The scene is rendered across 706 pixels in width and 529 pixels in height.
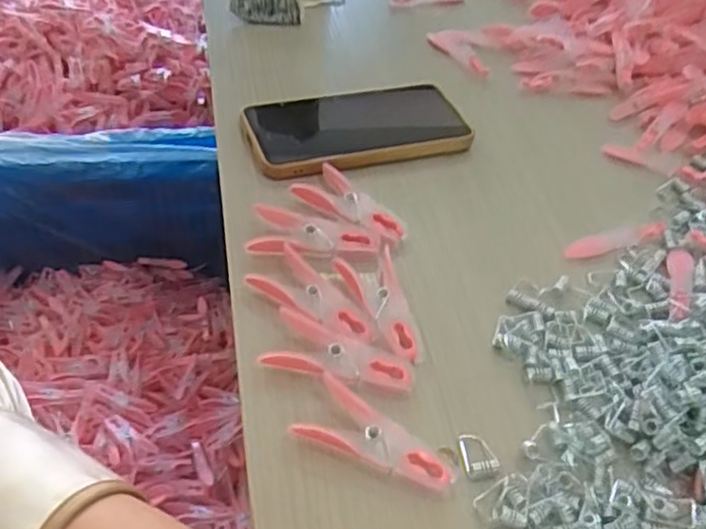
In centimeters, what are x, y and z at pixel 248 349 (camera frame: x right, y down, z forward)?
(-5.5, 4.5, 35.9)

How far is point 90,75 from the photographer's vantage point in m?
1.096

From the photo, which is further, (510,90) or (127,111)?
(127,111)

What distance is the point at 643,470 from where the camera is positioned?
329 mm

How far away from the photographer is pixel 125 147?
98.8 centimetres

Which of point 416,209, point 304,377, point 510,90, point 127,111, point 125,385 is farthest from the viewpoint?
point 127,111

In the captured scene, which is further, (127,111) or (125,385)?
(127,111)

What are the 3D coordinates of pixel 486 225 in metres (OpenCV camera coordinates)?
(0.093, -0.026, 0.482)

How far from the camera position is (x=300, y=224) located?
41.2 centimetres

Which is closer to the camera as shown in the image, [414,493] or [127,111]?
[414,493]

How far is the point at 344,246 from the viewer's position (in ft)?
1.353

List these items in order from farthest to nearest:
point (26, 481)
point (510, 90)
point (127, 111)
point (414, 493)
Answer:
point (127, 111) → point (510, 90) → point (414, 493) → point (26, 481)

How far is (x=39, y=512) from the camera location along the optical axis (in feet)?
0.767

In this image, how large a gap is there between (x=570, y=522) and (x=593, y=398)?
2.92 inches

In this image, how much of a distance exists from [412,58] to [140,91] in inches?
26.44

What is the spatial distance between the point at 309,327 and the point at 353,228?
8.5 centimetres

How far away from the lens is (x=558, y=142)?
1.736 feet

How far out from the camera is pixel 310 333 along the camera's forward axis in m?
0.359

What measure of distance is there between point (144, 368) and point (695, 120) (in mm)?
690

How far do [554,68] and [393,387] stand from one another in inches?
14.15

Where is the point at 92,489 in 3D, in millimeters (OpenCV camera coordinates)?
(-96, 83, 245)

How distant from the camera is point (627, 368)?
36.9cm

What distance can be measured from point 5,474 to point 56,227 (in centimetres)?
86.3
